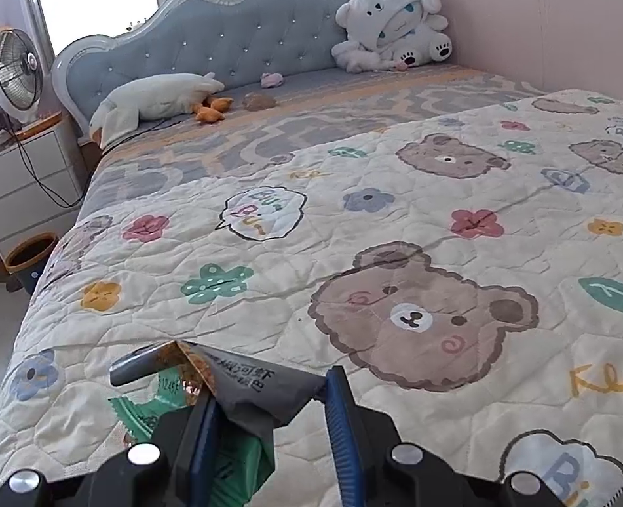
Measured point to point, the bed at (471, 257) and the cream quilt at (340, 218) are 21 cm apart.
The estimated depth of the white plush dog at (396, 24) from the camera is 187 cm.
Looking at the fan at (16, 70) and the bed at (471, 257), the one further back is the fan.
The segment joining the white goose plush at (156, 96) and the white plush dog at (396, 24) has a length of 128 cm.
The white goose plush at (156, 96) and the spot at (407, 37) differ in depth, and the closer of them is the white goose plush at (156, 96).
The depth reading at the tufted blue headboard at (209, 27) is 185 cm.
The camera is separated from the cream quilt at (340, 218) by 60 cm.
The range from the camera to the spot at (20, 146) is 150 cm.
